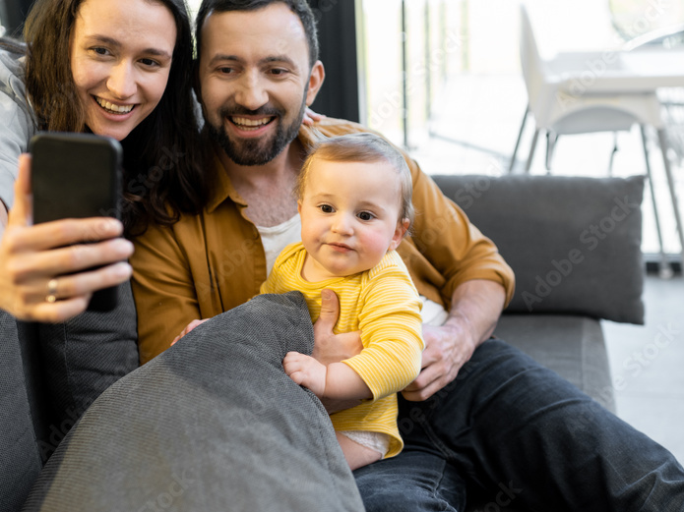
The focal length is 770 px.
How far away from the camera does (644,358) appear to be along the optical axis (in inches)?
105

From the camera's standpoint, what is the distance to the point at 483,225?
2.04 m

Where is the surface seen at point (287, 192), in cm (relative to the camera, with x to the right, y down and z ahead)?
(-12, -14, 173)

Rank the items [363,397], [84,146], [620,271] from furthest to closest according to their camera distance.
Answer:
[620,271], [363,397], [84,146]

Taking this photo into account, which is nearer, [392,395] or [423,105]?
[392,395]

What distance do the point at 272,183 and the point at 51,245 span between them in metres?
0.94

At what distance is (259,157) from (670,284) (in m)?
2.19

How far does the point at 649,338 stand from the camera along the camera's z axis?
278 centimetres

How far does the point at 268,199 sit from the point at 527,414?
711 mm

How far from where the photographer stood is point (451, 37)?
3.17 meters

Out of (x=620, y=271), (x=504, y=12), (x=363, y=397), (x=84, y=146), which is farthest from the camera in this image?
(x=504, y=12)

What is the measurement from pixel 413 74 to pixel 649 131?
1084 millimetres

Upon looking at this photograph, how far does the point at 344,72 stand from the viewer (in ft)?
9.96

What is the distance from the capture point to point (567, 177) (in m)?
2.08

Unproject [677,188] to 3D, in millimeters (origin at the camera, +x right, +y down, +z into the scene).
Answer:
(1481, -300, 3392)

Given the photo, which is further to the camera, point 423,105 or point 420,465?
point 423,105

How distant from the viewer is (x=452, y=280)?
5.96 ft

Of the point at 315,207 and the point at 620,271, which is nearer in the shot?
the point at 315,207

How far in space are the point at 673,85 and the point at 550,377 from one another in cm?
124

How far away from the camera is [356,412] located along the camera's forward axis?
52.2 inches

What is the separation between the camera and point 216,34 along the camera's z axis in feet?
5.08

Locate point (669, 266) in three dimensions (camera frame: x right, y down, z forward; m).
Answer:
(1.38, 0.05, 3.24)

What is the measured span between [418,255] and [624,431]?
1.94ft
